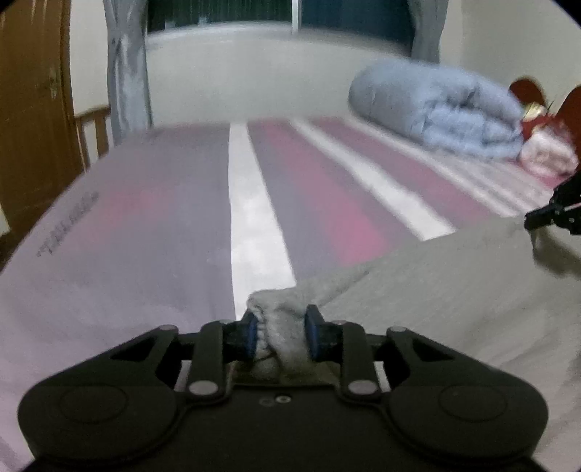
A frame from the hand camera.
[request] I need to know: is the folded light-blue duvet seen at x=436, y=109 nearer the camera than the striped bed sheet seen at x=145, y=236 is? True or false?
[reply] False
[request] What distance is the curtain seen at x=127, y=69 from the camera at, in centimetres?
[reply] I'd estimate 88.6 cm.
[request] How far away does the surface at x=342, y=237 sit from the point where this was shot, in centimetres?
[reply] Approximately 28.0 cm.
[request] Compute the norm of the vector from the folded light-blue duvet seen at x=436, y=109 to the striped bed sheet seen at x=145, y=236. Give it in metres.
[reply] I get 0.744 m.
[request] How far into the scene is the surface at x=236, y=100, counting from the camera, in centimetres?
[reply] 123.0 cm.
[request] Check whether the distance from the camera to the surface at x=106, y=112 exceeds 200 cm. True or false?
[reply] False
